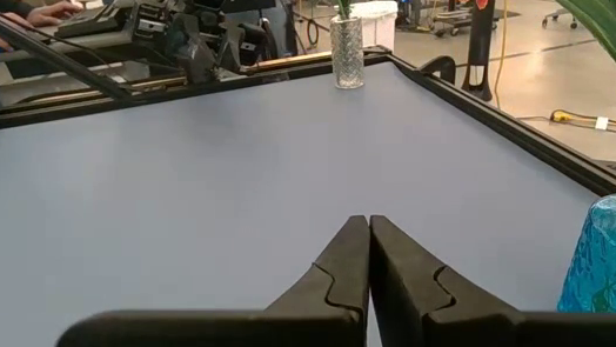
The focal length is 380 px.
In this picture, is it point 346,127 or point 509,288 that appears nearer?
point 509,288

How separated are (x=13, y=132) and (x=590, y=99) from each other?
2.891 metres

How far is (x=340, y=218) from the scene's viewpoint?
1.118ft

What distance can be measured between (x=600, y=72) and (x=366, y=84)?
2987mm

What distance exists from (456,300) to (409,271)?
12mm

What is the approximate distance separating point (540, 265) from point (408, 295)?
258 millimetres

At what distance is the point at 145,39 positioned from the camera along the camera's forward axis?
0.515 m

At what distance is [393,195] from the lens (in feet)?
1.180

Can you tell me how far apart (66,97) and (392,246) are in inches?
30.65

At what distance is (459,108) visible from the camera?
530 mm

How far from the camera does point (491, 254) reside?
28.2 centimetres

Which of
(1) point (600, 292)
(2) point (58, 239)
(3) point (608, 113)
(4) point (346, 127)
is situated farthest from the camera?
(3) point (608, 113)

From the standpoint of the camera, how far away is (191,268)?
0.308 meters

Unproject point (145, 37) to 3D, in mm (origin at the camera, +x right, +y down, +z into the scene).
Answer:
(-215, -181, 513)

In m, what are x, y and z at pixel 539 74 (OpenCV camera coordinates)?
(1.767, -0.755, 2.769)

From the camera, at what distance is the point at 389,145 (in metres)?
0.441

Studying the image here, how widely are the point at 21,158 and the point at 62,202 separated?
16.7 centimetres

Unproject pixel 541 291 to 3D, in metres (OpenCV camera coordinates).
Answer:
(0.159, 0.080, 0.248)

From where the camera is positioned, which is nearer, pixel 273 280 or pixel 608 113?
pixel 273 280

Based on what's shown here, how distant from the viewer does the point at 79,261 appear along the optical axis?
0.328 meters

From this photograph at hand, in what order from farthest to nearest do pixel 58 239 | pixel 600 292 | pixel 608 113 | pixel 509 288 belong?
pixel 608 113 > pixel 58 239 > pixel 509 288 > pixel 600 292

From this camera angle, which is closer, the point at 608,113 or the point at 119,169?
the point at 119,169

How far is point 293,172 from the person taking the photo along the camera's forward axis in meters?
0.414
